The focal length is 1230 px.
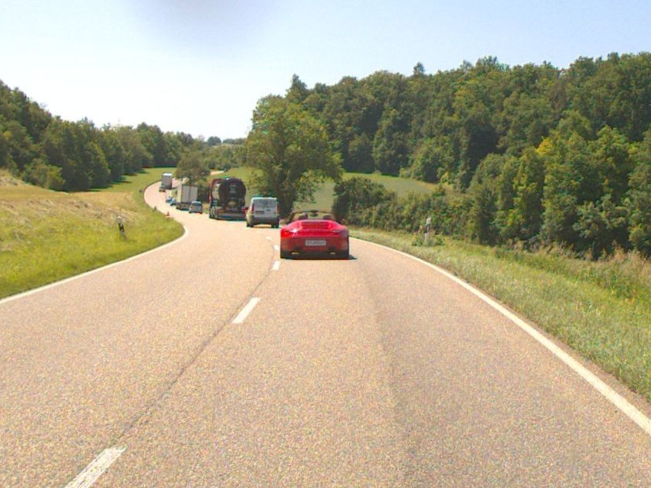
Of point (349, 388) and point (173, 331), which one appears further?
point (173, 331)

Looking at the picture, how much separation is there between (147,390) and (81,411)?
1149 millimetres

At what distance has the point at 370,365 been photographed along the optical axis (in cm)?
1154

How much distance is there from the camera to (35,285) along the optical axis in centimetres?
2217

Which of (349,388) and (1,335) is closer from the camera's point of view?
(349,388)

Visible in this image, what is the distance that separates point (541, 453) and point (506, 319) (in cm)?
860

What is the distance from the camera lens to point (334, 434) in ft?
26.7

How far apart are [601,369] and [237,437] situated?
14.8ft

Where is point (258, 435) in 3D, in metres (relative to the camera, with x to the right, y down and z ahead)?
(-0.43, 1.19, 8.16)

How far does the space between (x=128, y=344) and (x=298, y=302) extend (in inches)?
223

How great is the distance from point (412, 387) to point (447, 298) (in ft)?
30.9

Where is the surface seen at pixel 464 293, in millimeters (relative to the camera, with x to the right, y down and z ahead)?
(2342, 784, 20625)

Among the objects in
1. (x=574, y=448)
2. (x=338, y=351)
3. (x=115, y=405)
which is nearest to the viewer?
(x=574, y=448)

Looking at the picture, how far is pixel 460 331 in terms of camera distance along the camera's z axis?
1473cm

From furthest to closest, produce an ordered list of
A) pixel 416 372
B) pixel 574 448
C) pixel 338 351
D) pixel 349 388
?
pixel 338 351, pixel 416 372, pixel 349 388, pixel 574 448

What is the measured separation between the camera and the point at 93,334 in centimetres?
1435

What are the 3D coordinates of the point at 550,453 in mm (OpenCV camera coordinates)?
(1372, 1218, 7456)

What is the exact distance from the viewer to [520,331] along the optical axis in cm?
1456

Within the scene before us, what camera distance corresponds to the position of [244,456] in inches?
296

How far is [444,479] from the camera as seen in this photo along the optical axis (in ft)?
22.1

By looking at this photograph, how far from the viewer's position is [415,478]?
6.85m

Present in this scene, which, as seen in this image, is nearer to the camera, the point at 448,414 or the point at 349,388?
the point at 448,414

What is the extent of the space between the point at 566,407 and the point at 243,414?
93.9 inches
